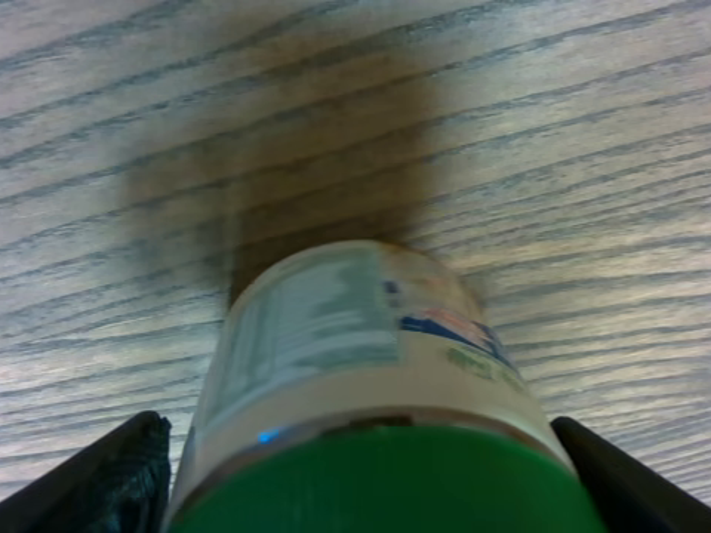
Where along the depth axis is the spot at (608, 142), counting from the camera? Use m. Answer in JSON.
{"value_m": 0.109}

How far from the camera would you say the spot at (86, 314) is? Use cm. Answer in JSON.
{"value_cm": 12.0}

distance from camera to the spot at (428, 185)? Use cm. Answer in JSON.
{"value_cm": 11.1}

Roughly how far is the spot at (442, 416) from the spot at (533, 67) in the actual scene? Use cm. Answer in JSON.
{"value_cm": 7.8}

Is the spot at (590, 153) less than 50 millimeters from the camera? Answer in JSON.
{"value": false}

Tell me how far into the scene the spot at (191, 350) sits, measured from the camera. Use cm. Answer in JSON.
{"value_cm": 12.7}

